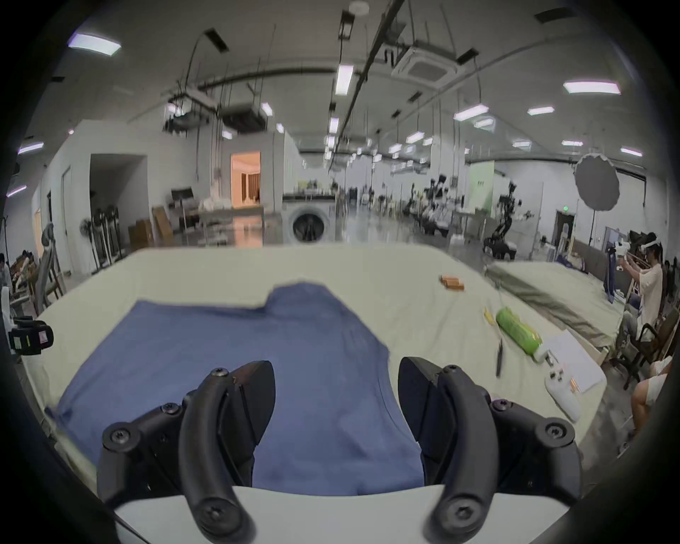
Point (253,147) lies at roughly 5.73m from the camera.
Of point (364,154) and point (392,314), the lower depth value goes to point (392,314).
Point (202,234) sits 4.45m from the camera.
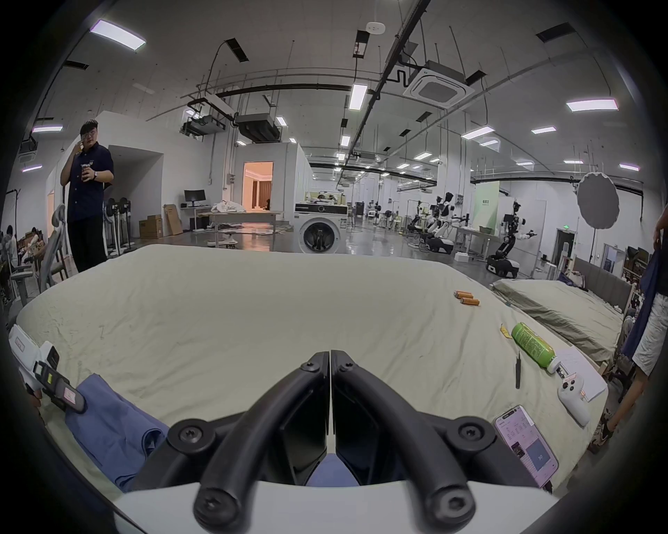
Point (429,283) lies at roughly 0.76m from the camera.
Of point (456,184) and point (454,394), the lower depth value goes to point (454,394).
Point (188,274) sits 0.64m from the camera.
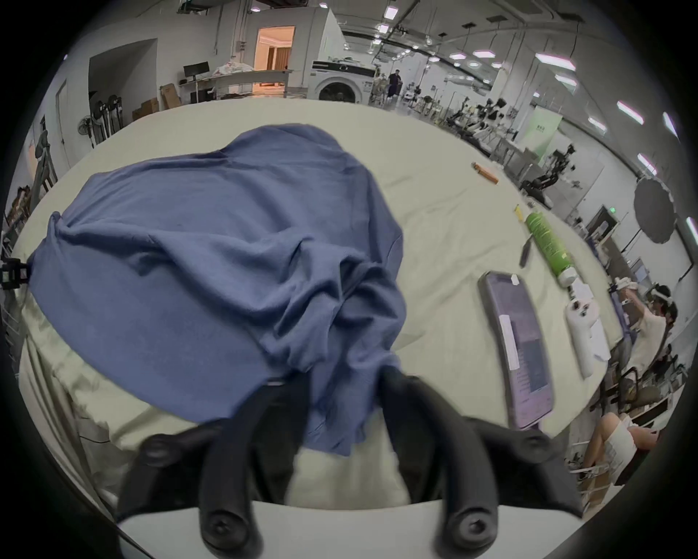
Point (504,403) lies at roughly 0.13m from the camera.
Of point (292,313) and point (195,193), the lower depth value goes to point (292,313).
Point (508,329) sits 0.16m from the camera.
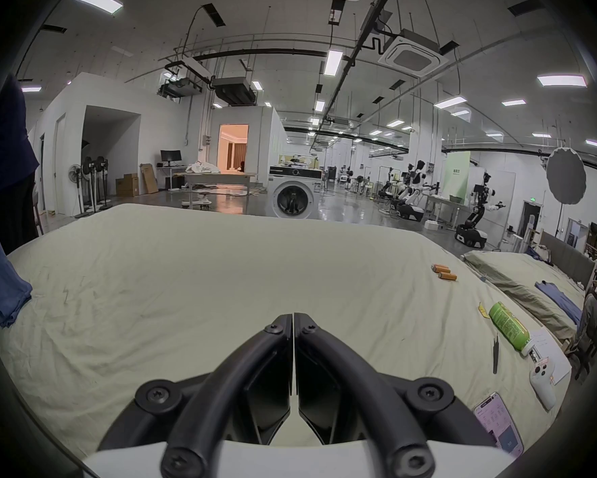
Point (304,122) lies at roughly 7.29m from the camera.
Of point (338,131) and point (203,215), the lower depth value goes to point (203,215).
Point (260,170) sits 6.71m from the camera.
